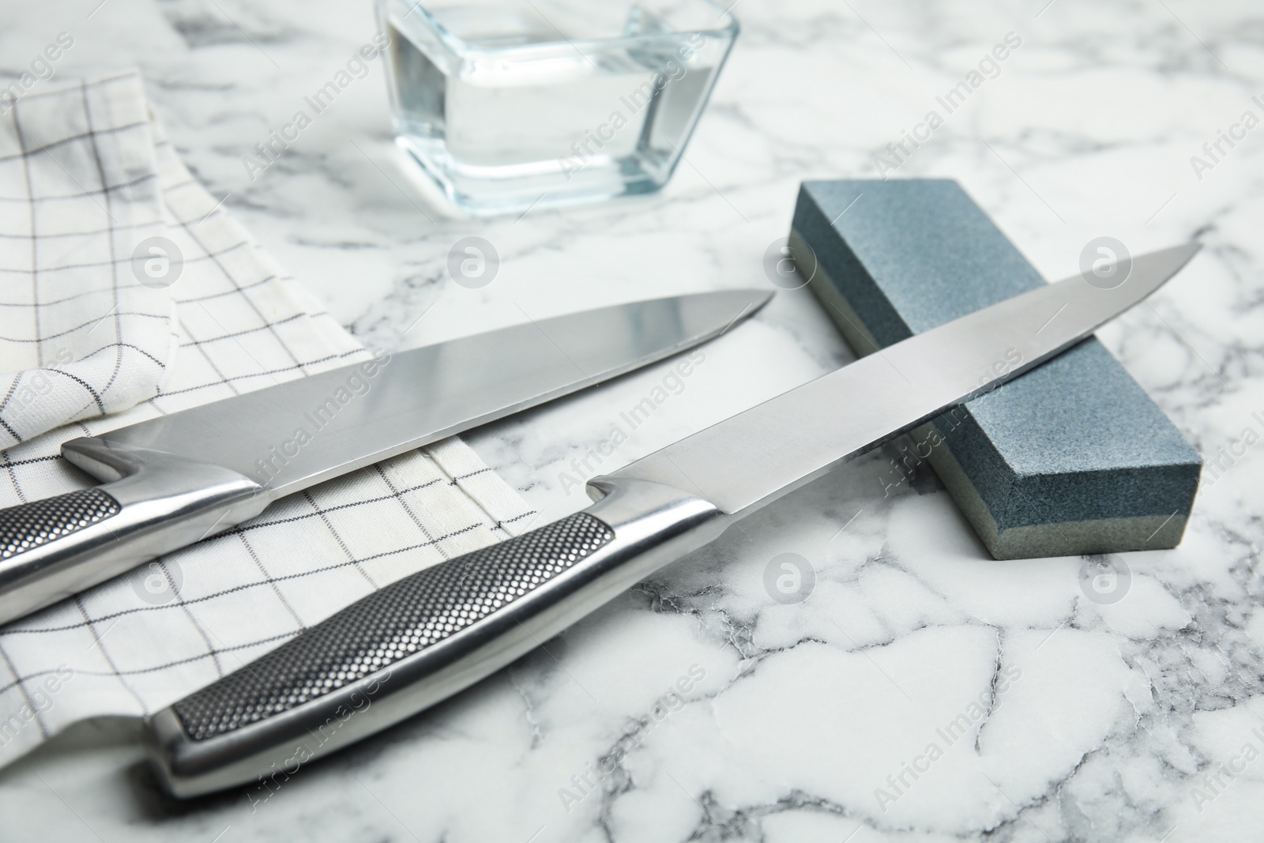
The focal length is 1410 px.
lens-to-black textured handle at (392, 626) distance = 30cm
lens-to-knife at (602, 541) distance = 32cm
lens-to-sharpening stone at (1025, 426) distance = 38cm
